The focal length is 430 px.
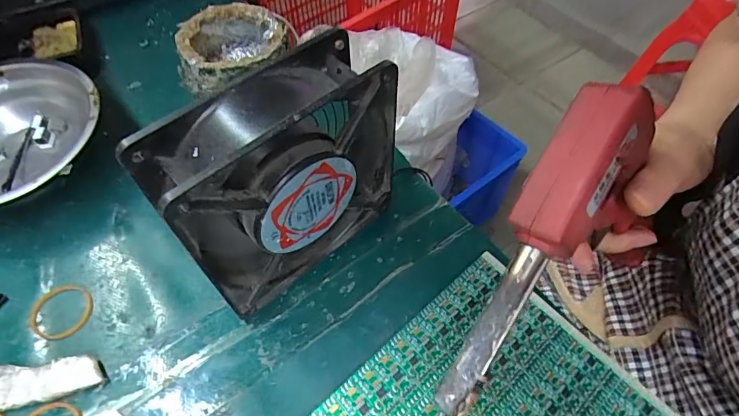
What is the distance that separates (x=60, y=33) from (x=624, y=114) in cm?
41.7

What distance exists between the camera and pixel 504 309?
0.19 m

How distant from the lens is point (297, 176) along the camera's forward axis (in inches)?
7.80

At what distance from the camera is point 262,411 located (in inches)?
8.72

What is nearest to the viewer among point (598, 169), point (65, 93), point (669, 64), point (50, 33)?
point (598, 169)

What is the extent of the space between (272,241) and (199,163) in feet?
0.18

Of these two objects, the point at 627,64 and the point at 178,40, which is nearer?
the point at 178,40

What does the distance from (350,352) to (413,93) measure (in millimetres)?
612

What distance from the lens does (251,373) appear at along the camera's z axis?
0.766ft

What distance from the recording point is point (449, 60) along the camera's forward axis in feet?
2.84

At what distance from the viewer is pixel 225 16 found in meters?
0.36

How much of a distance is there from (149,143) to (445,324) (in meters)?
0.18

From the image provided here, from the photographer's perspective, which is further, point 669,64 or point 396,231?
point 669,64

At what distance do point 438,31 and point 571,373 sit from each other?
1349 millimetres

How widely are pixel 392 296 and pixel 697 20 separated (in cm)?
136.5

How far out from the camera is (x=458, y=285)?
25.9cm

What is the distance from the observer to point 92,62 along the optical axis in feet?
1.17

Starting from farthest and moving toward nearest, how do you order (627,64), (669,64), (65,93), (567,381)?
(627,64)
(669,64)
(65,93)
(567,381)

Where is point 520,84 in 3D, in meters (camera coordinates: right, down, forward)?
(0.534, -0.438, 1.524)

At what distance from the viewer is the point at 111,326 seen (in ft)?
0.81

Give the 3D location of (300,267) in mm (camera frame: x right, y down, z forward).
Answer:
(-43, 37, 266)

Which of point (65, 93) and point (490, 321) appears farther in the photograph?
point (65, 93)

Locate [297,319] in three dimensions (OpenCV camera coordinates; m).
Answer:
(-0.042, 0.065, 0.250)
